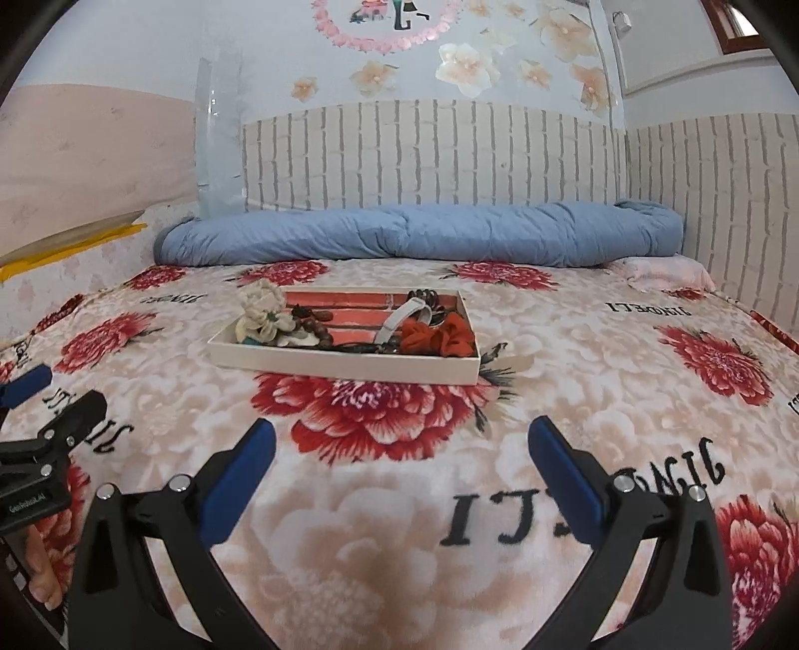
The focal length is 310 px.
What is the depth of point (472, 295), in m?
0.586
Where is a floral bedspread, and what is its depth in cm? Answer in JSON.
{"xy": [350, 547], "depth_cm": 15.4}
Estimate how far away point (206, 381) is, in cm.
31.7
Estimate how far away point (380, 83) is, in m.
1.005
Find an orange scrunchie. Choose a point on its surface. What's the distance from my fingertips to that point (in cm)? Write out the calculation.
Where the fingertips would meet: at (403, 412), depth: about 12.9 cm
Orange scrunchie: at (450, 339), depth: about 32.9 cm
Ahead = object depth - fingertip depth = 32.9 - 12.9 = 20.0 cm
Right of the fingertips: about 5.3 cm
Down from the fingertips: about -2.4 cm
Distance = sqrt(ahead^2 + right^2 + down^2) = sqrt(20.0^2 + 5.3^2 + (-2.4)^2) = 20.8 cm
